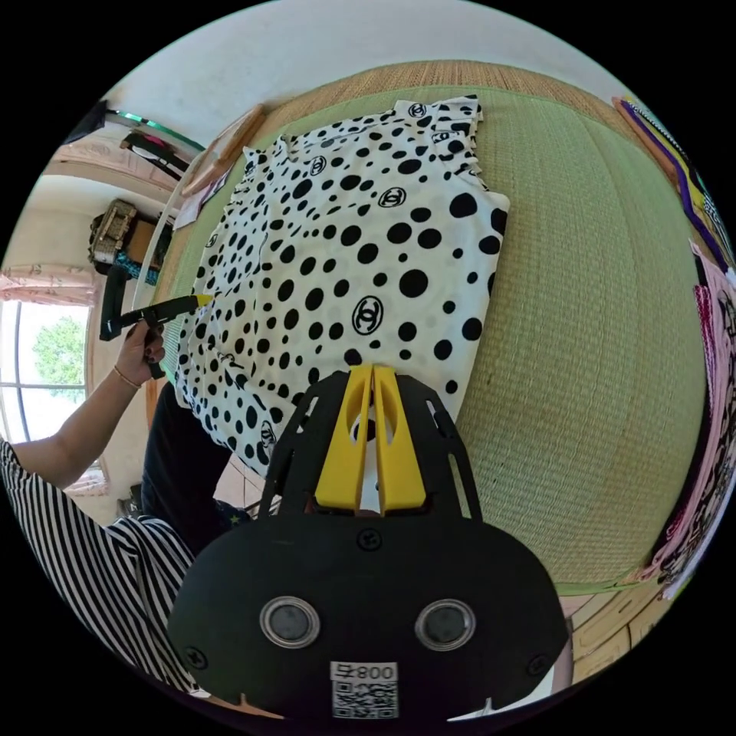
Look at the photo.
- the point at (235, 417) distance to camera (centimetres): 25.9
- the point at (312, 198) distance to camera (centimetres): 22.5
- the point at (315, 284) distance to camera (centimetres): 21.3
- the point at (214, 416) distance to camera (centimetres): 27.7
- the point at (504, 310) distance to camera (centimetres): 14.3
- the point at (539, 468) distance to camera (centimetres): 12.6
